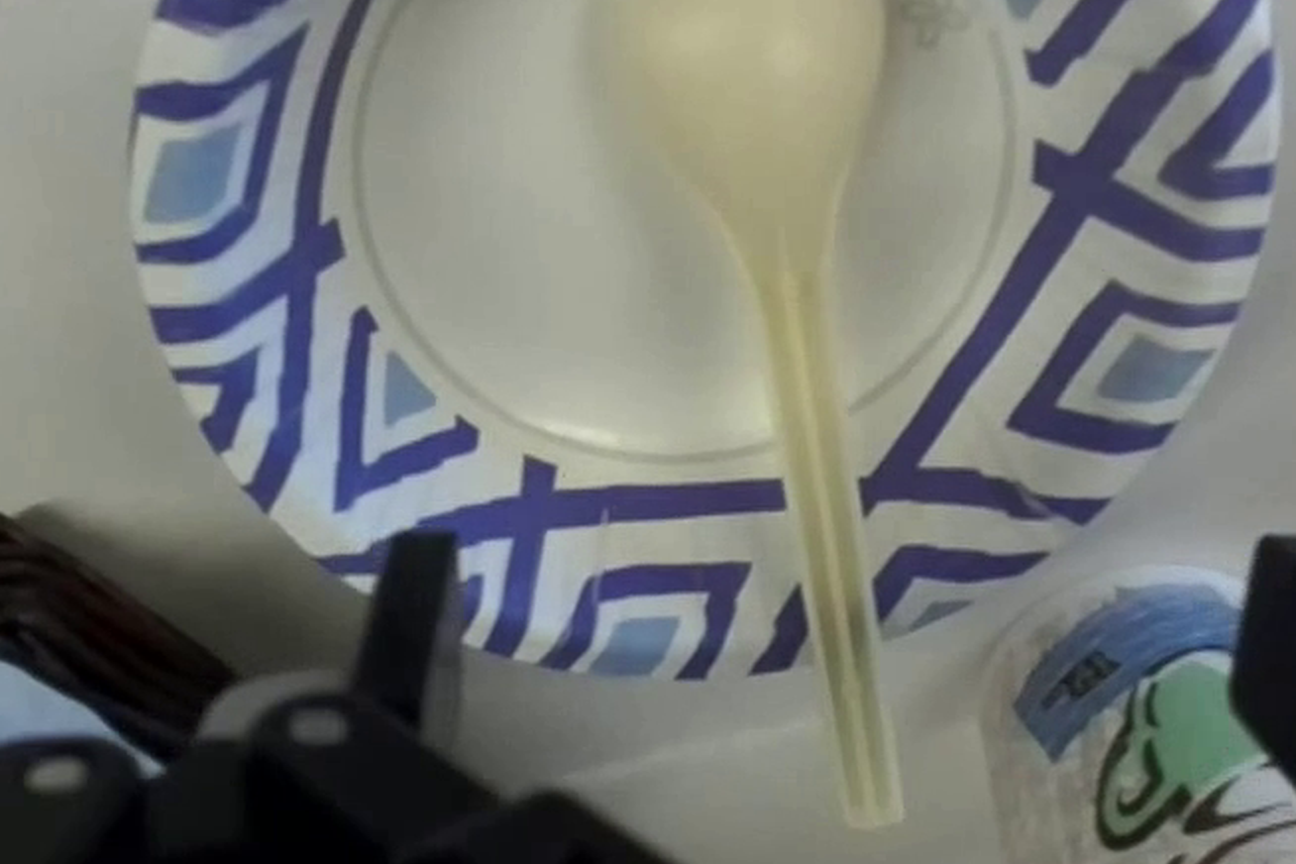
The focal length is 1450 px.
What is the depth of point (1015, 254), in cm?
22.5
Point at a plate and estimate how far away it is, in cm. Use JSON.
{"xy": [452, 324], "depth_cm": 23.4}
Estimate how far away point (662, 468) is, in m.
0.245
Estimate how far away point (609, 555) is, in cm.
23.5
